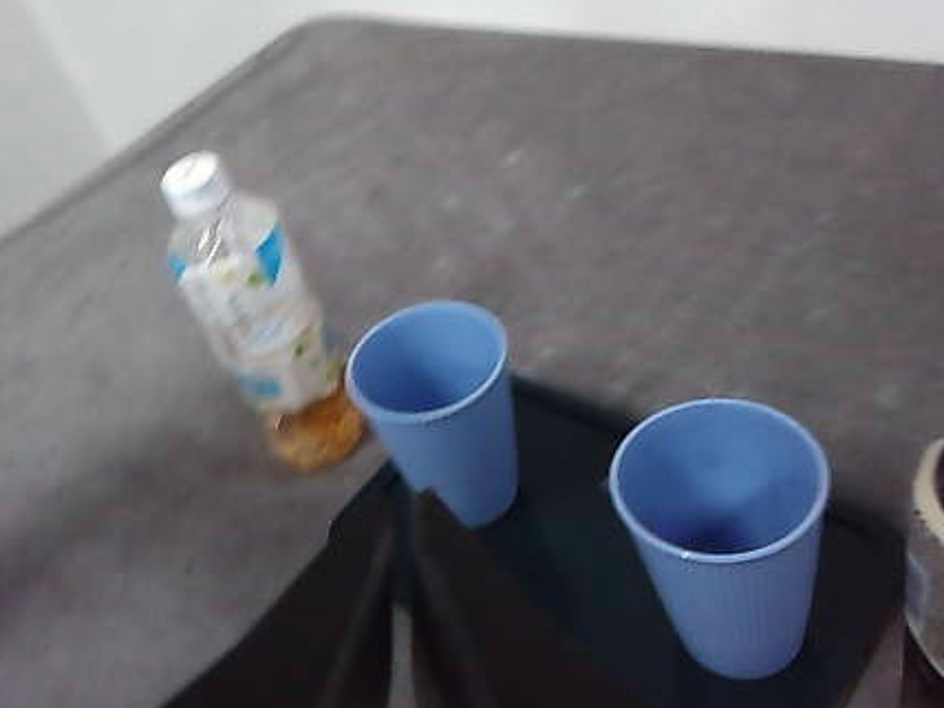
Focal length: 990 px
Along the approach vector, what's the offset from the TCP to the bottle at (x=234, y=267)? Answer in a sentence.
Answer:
In the pointing direction, the distance still to close between the jaws and the bottle at (x=234, y=267) is 14.2in.
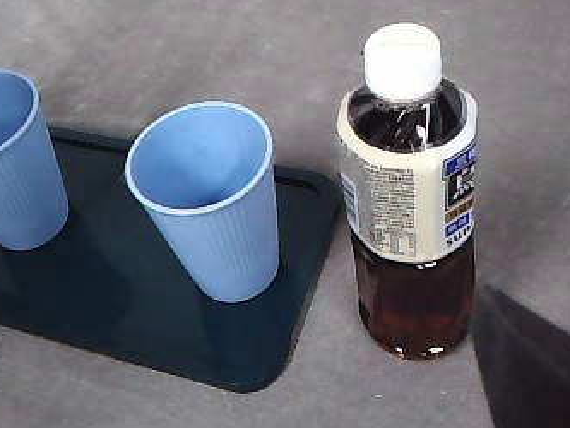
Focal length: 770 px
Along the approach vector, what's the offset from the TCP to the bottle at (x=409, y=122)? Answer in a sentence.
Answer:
In the pointing direction, the distance still to close between the jaws and the bottle at (x=409, y=122) is 7.6in.
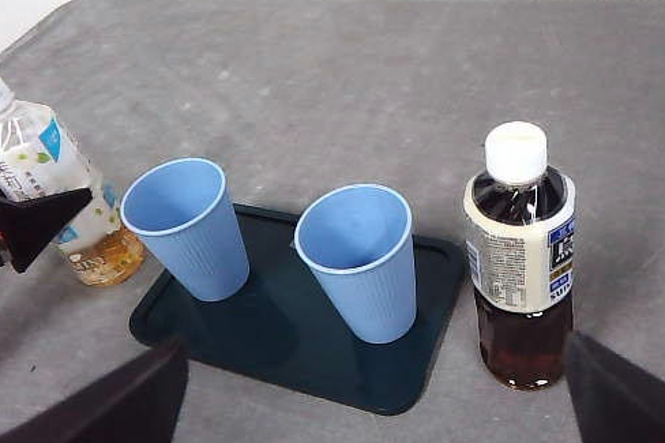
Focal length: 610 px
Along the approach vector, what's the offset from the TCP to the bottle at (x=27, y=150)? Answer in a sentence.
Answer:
In the pointing direction, the distance still to close between the jaws and the bottle at (x=27, y=150) is 12.9in.
